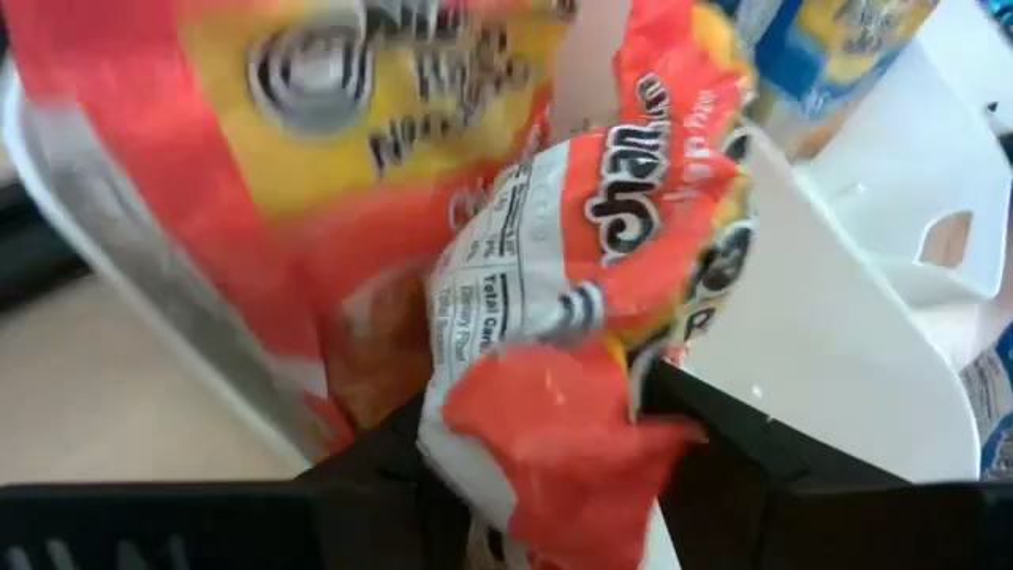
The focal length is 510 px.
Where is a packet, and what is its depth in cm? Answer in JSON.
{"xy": [561, 287], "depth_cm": 6.8}
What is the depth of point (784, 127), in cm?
21.4
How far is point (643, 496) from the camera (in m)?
0.062
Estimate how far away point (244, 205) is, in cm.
7.1
